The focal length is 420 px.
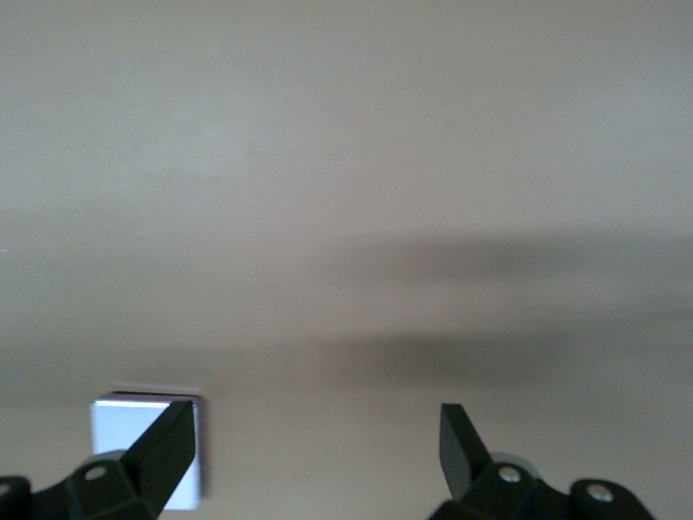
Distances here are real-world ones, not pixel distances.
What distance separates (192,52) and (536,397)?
0.33 meters

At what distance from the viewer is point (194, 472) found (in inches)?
12.07

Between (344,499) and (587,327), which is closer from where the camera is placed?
(587,327)

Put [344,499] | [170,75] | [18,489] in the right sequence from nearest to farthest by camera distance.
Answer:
[18,489] → [170,75] → [344,499]

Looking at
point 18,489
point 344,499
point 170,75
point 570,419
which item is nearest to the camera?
point 18,489

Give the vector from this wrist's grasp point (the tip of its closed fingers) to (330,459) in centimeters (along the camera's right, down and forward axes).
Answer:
(-0.3, 8.9, 14.9)

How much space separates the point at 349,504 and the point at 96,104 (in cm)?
34.0

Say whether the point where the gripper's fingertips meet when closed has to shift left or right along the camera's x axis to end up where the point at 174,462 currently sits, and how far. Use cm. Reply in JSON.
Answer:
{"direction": "left", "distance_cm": 4.5}

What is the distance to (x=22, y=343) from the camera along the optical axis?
313 mm

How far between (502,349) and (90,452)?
1.059ft

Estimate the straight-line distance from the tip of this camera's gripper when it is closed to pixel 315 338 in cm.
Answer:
13.5

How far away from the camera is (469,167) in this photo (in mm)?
273

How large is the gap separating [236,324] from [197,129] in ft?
0.45

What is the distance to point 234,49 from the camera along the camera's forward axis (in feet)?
0.89

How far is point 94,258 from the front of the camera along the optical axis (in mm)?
299

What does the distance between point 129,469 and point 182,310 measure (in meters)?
0.20

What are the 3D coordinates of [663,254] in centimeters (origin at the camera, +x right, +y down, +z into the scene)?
(20.8, -0.5, 27.4)

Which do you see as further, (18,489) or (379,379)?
(379,379)

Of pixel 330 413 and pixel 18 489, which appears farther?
pixel 330 413

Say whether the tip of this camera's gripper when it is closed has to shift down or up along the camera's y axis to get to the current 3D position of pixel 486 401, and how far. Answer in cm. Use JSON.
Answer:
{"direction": "down", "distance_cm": 4.0}

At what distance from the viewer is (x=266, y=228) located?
28.8cm

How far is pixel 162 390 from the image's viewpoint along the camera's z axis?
0.31 m

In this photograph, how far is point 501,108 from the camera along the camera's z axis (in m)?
0.27

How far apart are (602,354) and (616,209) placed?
10.0cm

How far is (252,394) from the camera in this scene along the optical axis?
308 mm

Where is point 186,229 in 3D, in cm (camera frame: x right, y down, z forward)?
(-11.3, -2.3, 29.1)

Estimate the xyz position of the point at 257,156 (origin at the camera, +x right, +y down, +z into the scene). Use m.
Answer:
(-0.062, -0.070, 0.281)
